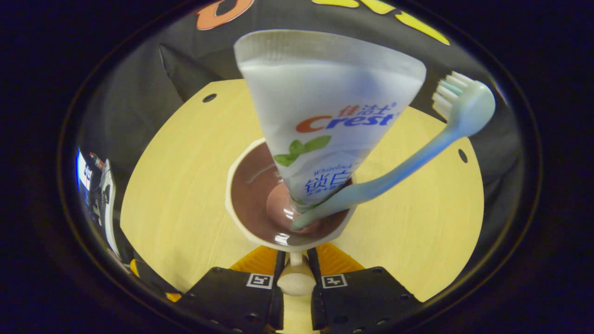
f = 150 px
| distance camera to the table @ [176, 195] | 22 centimeters |
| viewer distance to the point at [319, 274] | 7 centimeters |
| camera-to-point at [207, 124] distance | 30 centimeters |
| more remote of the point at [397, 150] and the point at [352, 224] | the point at [397, 150] |
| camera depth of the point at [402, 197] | 21 centimeters |
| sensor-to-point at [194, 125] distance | 30 centimeters |
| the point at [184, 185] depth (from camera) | 23 centimeters |
